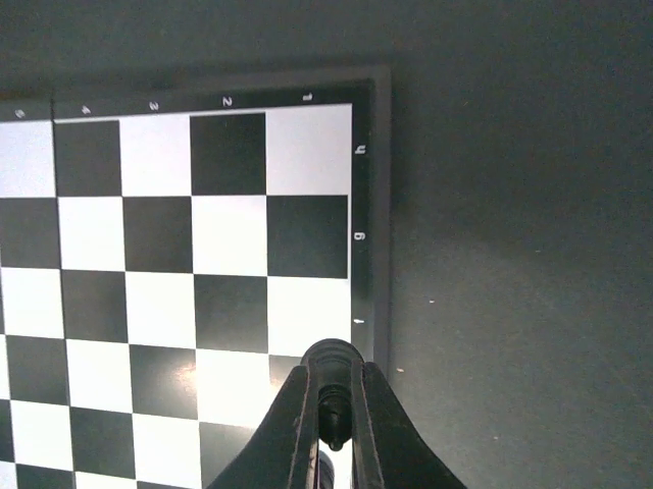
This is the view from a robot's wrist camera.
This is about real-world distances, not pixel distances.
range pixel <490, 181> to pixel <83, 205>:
6.6 in
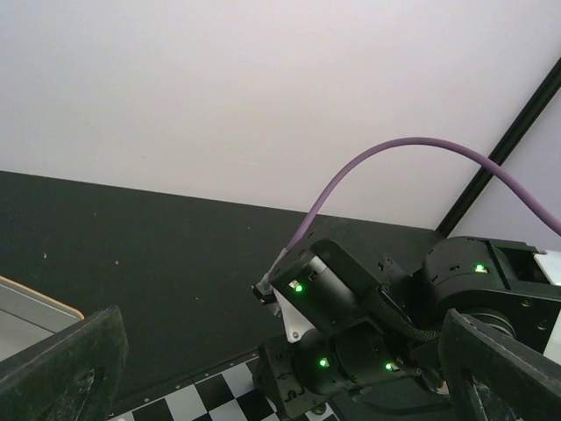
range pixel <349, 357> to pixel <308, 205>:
22.6 in
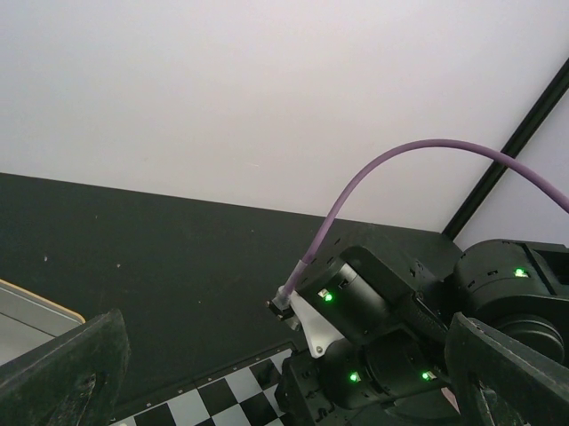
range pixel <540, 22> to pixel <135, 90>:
31.2 in
